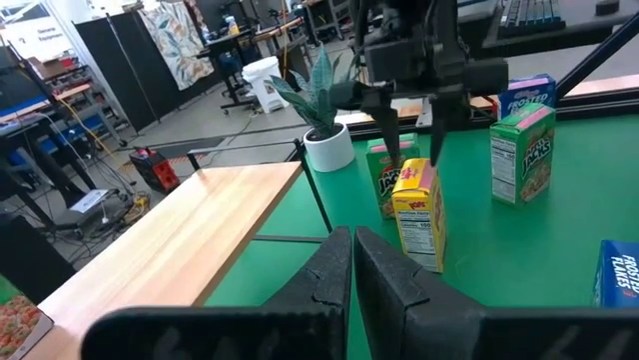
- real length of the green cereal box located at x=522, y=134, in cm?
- Around 13.1 centimetres long.
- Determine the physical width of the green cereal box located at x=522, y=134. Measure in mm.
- 84 millimetres or so.
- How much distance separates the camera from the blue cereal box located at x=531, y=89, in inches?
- 19.3 inches, roughly.
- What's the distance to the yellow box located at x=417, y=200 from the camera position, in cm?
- Somewhere near 34.7 centimetres.
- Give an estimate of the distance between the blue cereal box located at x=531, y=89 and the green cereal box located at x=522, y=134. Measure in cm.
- approx 14.7 centimetres
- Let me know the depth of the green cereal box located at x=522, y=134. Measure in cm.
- Maybe 39.5 centimetres.
